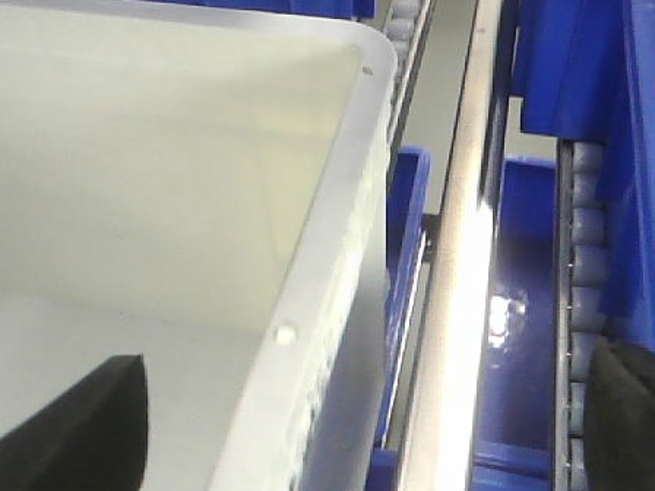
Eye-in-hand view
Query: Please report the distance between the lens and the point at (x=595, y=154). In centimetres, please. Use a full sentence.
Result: The distance from the camera to the point at (x=595, y=154) is 54 cm.
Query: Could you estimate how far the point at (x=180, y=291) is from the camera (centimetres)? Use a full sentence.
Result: Measured from the camera, the point at (x=180, y=291) is 44 cm away.
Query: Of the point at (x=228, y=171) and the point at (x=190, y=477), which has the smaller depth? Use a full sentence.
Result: Between the point at (x=228, y=171) and the point at (x=190, y=477), the lens is nearest to the point at (x=228, y=171).
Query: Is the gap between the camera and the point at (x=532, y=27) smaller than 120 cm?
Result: Yes
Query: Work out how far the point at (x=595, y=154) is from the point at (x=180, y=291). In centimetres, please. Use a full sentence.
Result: The point at (x=180, y=291) lies at a distance from the point at (x=595, y=154) of about 33 cm.
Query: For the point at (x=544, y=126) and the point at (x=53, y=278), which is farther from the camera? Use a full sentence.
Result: Of the point at (x=544, y=126) and the point at (x=53, y=278), the one with the larger depth is the point at (x=544, y=126).
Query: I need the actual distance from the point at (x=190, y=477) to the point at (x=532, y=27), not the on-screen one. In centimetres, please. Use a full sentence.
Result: The straight-line distance between the point at (x=190, y=477) and the point at (x=532, y=27) is 37 cm.
